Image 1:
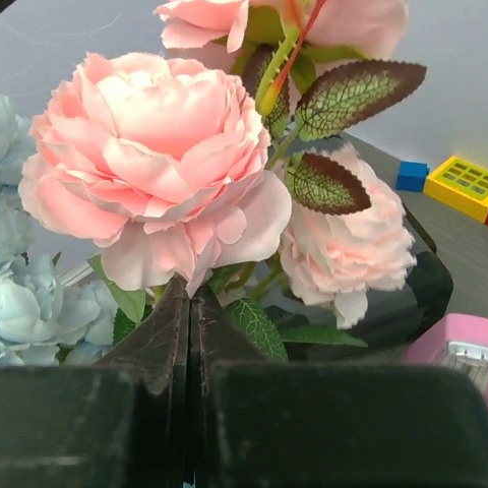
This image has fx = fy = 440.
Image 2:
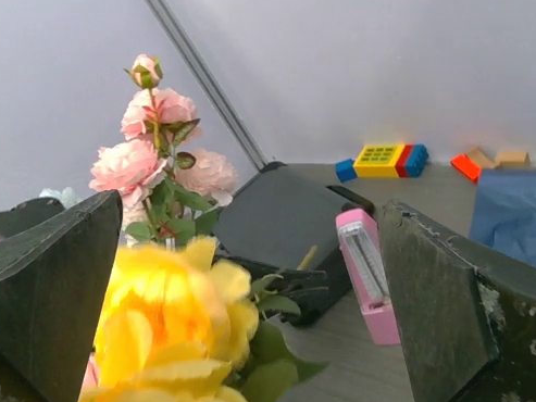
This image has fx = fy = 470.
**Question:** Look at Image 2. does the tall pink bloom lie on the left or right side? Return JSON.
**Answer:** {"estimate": "left"}

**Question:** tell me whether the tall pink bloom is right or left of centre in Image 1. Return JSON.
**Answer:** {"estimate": "left"}

